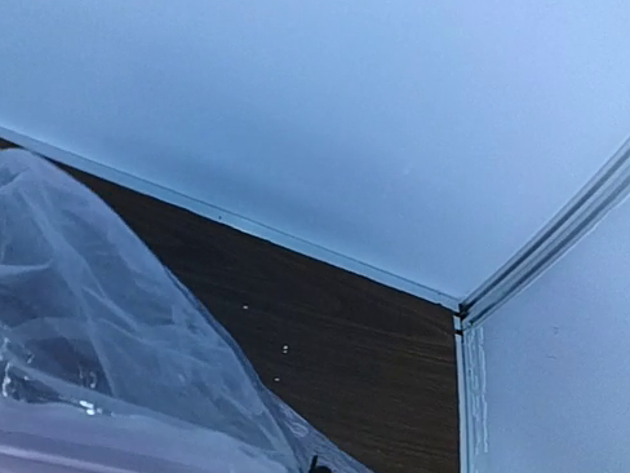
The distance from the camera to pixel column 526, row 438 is 42 cm.
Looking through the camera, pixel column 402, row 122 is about 42 cm away.
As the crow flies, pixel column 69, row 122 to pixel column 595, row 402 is 65 cm.
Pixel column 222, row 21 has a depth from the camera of 37 cm.
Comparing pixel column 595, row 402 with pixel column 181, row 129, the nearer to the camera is pixel column 595, row 402.
